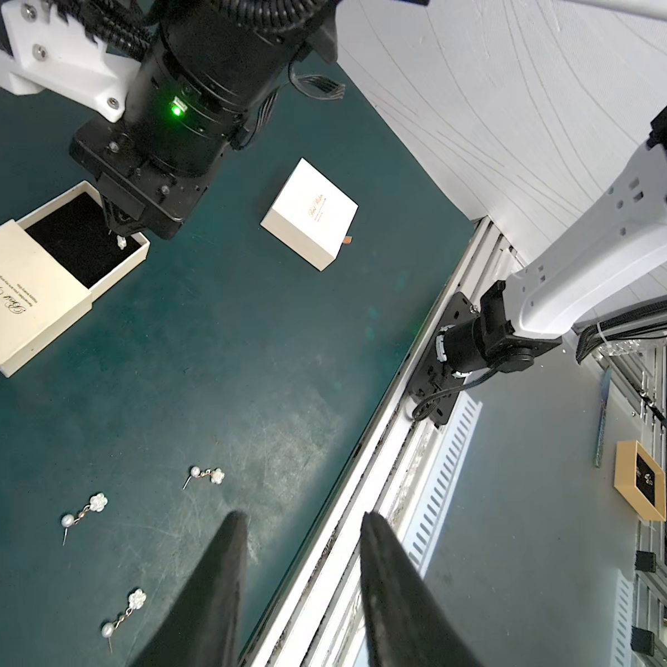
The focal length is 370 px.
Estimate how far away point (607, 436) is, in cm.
65.3
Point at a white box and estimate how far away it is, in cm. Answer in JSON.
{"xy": [309, 216], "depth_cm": 43.1}
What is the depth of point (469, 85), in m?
0.568
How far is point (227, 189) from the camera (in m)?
0.430
